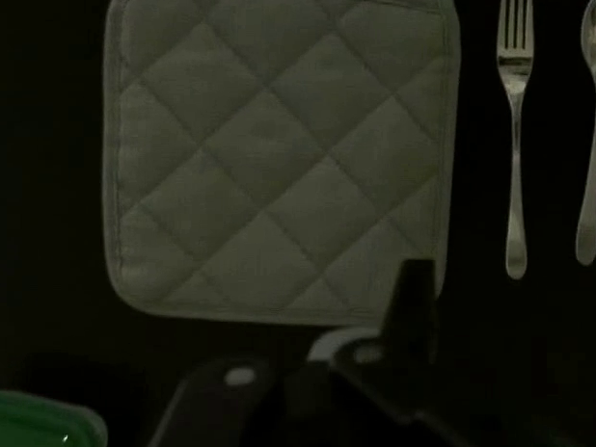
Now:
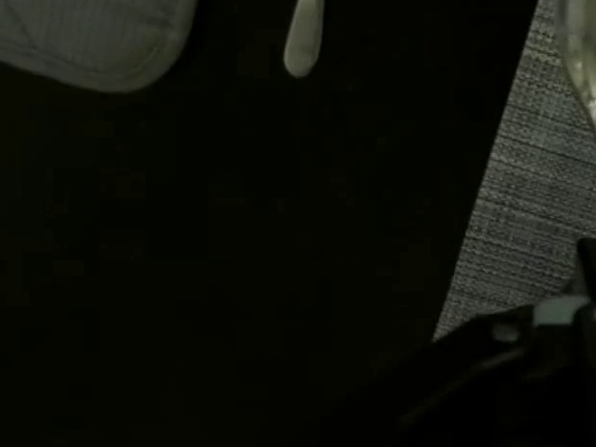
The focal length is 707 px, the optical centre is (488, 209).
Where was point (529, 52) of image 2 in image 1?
out of view
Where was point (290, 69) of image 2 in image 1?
[512, 276]
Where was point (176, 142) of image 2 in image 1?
[445, 343]
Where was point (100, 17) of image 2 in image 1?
[391, 279]
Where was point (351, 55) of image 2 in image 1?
[547, 254]
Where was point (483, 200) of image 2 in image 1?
out of view
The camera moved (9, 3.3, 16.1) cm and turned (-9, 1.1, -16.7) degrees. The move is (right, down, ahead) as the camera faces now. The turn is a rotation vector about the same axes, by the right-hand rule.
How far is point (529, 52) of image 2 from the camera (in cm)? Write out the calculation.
Match in image 1: out of view, so can't triangulate
Depth by eye ~ 30.1 cm
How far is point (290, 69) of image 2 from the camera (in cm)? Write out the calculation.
Match in image 1: (512, 276)
Lens distortion: small
With the camera's turn undone = (512, 276) rotated by (9, -1.1, 16.7) degrees = (494, 168)
Shift in x = 494 - 290 = 204 px
Pixels from centre = 494 - 488 = 6 px
Depth = (focal length * move right - pixels from centre * move ahead) / shift = (707 * 9 - 6 * 16.1) / 204 = (6363 - 96.6) / 204 = 6266.4 / 204 = 30.7 cm
